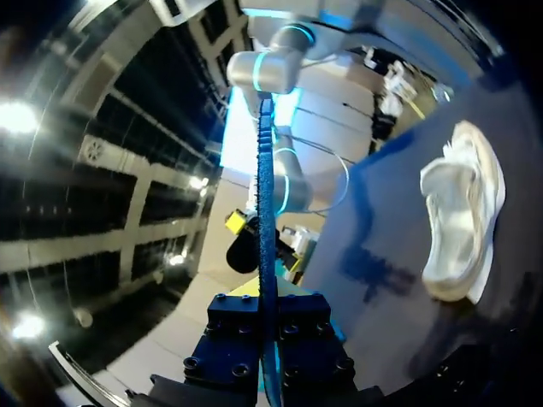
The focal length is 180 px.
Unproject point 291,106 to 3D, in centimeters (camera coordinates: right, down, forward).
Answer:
(18.3, -89.6, 149.3)

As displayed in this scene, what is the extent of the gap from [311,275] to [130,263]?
15.738 ft

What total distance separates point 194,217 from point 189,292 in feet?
12.055

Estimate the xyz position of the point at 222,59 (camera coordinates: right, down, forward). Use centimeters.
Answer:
(-132.9, -400.7, 369.8)

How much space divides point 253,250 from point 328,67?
10.752 feet

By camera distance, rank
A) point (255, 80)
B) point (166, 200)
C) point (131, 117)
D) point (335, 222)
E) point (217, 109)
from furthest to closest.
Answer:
point (217, 109), point (166, 200), point (131, 117), point (335, 222), point (255, 80)

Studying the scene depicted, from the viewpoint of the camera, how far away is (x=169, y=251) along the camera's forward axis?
495.5 cm

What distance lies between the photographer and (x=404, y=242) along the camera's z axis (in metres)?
0.332

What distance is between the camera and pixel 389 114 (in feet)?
5.669

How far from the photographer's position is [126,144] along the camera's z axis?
8.422ft

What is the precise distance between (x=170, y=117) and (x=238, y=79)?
13.416ft

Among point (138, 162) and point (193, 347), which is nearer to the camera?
point (193, 347)

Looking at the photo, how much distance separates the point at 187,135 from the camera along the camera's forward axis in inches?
164.35

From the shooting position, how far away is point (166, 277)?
502.1cm

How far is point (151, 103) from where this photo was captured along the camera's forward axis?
2692 millimetres

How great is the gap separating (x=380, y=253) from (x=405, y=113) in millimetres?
2095

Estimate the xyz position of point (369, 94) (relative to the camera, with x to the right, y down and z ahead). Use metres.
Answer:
(1.661, -1.851, 2.316)

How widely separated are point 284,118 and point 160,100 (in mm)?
3146

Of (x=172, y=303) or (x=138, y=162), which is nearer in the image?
(x=138, y=162)

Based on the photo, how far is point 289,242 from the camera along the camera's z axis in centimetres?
213.5

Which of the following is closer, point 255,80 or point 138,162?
point 255,80

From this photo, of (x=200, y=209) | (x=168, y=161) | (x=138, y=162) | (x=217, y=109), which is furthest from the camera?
(x=200, y=209)

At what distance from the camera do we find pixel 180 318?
6.324 ft
